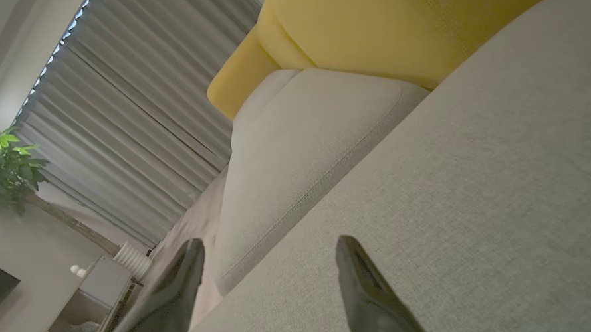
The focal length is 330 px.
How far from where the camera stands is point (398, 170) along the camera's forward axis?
0.338 meters

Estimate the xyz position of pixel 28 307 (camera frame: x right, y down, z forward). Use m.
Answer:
(-2.085, 1.081, 2.212)

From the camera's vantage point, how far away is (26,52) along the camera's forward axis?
123.76 inches

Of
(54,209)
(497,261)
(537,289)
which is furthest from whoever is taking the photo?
(54,209)

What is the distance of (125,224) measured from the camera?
3.722 meters

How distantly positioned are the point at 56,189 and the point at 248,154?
354.1 centimetres

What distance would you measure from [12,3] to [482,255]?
379.2 centimetres

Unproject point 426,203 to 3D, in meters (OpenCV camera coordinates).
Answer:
(0.104, 0.031, 0.269)

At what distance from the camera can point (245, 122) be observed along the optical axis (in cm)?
189.6

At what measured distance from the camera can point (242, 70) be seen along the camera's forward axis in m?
2.729

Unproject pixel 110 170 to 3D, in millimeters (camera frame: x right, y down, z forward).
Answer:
(-2091, 44, 3560)

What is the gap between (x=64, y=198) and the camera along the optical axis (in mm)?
3468

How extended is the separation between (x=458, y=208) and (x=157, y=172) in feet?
12.453

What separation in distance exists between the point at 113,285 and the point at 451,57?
2.938m

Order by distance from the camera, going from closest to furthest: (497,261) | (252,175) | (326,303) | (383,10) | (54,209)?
(497,261) < (326,303) < (383,10) < (252,175) < (54,209)

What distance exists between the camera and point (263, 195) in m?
0.682

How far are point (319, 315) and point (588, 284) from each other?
0.558 feet

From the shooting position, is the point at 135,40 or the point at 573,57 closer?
the point at 573,57

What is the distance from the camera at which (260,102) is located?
1923 mm

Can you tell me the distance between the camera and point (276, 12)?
145.2cm

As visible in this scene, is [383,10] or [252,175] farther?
[252,175]

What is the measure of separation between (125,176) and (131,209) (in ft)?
1.336

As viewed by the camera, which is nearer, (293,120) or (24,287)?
(293,120)
